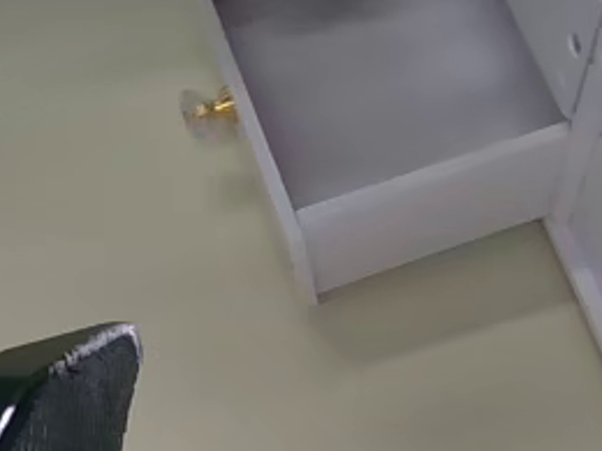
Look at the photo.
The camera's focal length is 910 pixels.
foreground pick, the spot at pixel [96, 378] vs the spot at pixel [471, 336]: the spot at pixel [96, 378]
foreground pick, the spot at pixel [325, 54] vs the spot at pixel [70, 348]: the spot at pixel [70, 348]
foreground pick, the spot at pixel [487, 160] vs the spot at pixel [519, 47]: the spot at pixel [487, 160]
